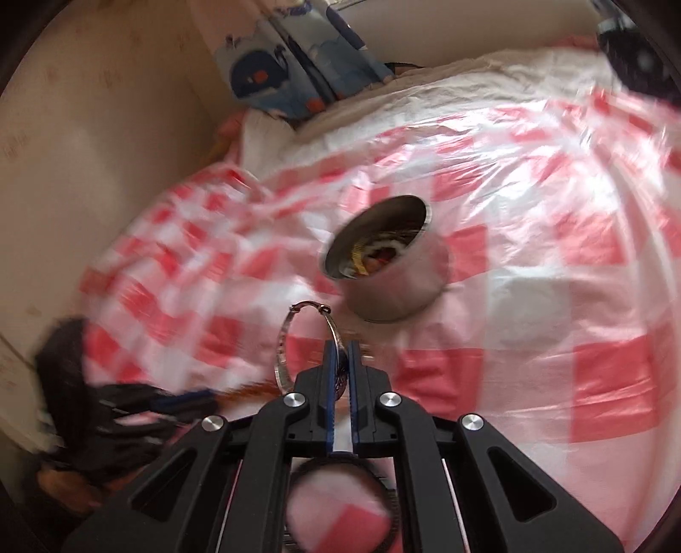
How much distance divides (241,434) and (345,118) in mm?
784

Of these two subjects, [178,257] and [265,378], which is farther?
[178,257]

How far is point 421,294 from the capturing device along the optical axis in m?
0.175

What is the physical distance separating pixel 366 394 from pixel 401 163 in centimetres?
33.6

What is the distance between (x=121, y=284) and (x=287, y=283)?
34.7 cm

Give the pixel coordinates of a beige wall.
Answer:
(85, 149)

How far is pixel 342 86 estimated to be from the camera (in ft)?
2.356

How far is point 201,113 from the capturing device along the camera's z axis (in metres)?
0.943

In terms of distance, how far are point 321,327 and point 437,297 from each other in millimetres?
98

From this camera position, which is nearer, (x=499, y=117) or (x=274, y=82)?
(x=499, y=117)

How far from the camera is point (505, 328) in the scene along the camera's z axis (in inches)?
5.14

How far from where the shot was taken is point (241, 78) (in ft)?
2.282

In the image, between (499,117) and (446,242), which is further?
(499,117)

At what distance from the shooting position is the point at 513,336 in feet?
0.408

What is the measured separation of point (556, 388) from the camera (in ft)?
0.304

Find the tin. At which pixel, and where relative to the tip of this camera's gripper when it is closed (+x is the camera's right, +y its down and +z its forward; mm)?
(392,272), offset (30, -44, 33)

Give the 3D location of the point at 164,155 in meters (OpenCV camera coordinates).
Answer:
(-0.759, -0.548, 0.817)

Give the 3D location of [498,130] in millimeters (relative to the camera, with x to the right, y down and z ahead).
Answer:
(227, -224, 283)

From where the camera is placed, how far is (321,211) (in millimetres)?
315

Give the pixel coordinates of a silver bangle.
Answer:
(287,340)
